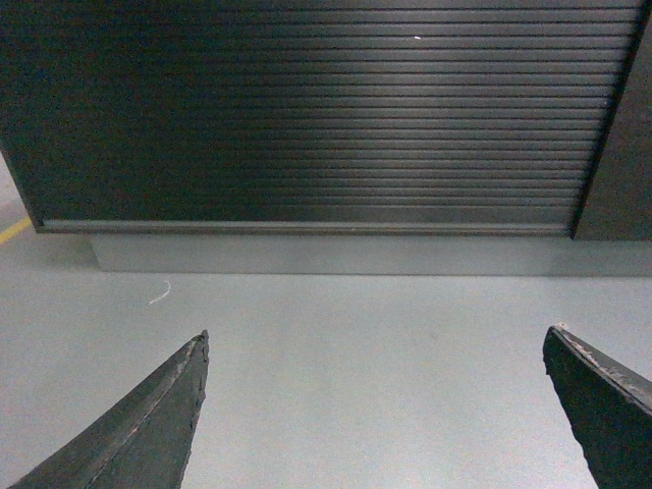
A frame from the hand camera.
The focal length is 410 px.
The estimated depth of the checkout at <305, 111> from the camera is 87.3 centimetres.
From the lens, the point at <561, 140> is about 88.6 centimetres away.
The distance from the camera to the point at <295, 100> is 85.5 centimetres.
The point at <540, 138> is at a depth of 88.6 centimetres.
